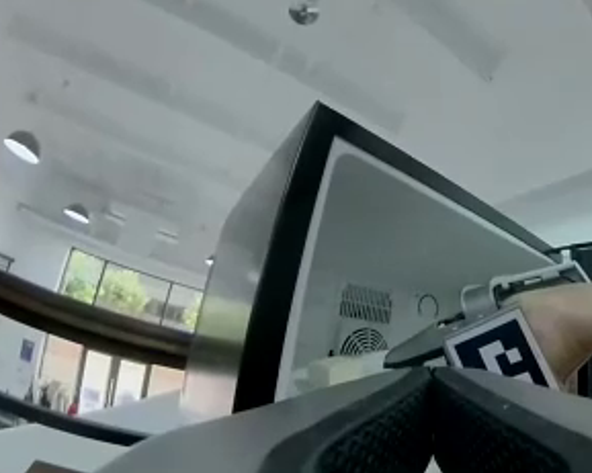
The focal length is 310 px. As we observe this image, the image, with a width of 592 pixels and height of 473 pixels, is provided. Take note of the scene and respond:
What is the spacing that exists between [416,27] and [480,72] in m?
1.015

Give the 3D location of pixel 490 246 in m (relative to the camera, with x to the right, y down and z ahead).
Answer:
(0.232, 0.015, 0.324)

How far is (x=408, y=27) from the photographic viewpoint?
2.816m

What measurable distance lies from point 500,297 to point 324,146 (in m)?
0.177

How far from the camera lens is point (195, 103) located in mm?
4395

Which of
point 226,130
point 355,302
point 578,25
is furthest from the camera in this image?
point 226,130

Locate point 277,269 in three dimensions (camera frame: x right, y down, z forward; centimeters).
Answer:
(-1.1, 2.0, 19.9)

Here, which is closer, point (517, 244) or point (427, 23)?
point (517, 244)

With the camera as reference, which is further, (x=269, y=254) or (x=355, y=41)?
(x=355, y=41)

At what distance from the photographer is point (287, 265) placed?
201mm

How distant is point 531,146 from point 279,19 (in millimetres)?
3153

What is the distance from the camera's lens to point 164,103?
175.62 inches

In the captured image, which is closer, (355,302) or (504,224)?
(504,224)

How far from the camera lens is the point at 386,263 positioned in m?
0.420

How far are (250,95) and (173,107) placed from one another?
1202 mm

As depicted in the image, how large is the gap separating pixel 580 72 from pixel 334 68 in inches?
113.06

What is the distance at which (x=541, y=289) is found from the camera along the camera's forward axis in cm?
17.2

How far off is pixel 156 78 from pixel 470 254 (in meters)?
4.915

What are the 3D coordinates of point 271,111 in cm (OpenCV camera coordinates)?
(-40.6, -169.5, 428.4)

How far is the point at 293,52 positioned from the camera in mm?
3578

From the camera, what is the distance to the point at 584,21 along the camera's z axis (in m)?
1.773

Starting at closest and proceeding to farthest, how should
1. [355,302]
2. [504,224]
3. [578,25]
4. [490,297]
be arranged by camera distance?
[490,297] < [504,224] < [355,302] < [578,25]

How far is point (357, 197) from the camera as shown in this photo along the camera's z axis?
291 millimetres
